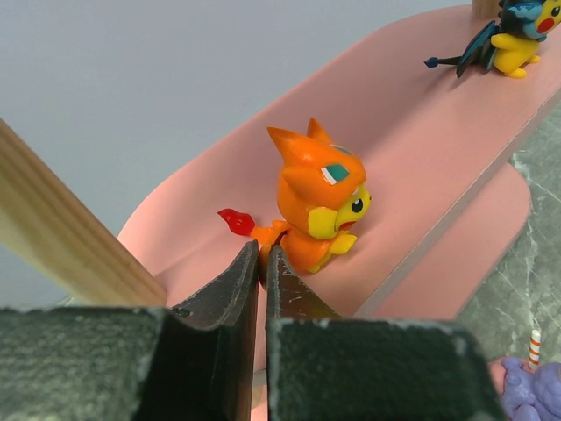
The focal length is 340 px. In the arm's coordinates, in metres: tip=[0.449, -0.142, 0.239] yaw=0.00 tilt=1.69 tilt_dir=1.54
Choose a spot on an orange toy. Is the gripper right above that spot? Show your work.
Orange toy: pixel (324, 196)
Spot straight below the gripper: (265, 253)
Offset right in the image ≈ 0.031 m
Offset up in the image ≈ 0.005 m
Image right, in the arm's axes = (cos(yaw), sin(yaw)) = (cos(0.00), sin(0.00)) = (1.000, 0.000)
Image up, in the arm's axes = (-sin(yaw), cos(yaw)) = (0.000, 1.000)
Move = offset right × image right + offset up × image up = 0.031 × (1.000, 0.000) + 0.005 × (0.000, 1.000) = (0.031, 0.005) m
New position = tip + move = (0.449, -0.142) + (0.031, 0.005) = (0.480, -0.137) m
Length of the move = √(0.031² + 0.005²) = 0.031 m
Lined up (within 0.02 m)? 0.031 ≥ 0.02, so no
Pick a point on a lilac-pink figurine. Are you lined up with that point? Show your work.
Lilac-pink figurine: pixel (530, 398)
Spot straight below the gripper: (265, 253)
Offset right in the image ≈ 0.127 m
Offset up in the image ≈ -0.015 m
Image right, in the arm's axes = (cos(yaw), sin(yaw)) = (cos(0.00), sin(0.00)) = (1.000, 0.000)
Image up, in the arm's axes = (-sin(yaw), cos(yaw)) = (0.000, 1.000)
Move = offset right × image right + offset up × image up = 0.127 × (1.000, 0.000) + (-0.015) × (0.000, 1.000) = (0.127, -0.015) m
New position = tip + move = (0.449, -0.142) + (0.127, -0.015) = (0.576, -0.157) m
Length of the move = √(0.127² + (-0.015)²) = 0.128 m
Lined up (within 0.02 m)? 0.128 ≥ 0.02, so no
